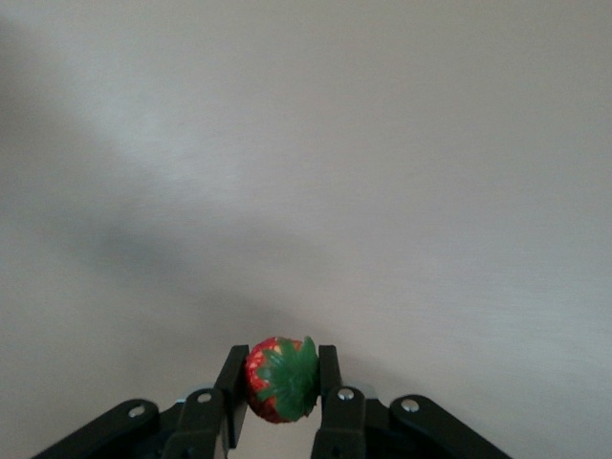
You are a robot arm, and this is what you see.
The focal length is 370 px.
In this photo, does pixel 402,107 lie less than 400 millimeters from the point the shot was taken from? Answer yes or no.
yes
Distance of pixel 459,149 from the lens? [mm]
215 millimeters
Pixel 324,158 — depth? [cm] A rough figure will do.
22 centimeters
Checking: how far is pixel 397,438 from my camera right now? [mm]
103 millimeters
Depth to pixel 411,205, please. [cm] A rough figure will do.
21 centimeters
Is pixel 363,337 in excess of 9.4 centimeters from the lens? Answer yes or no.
yes
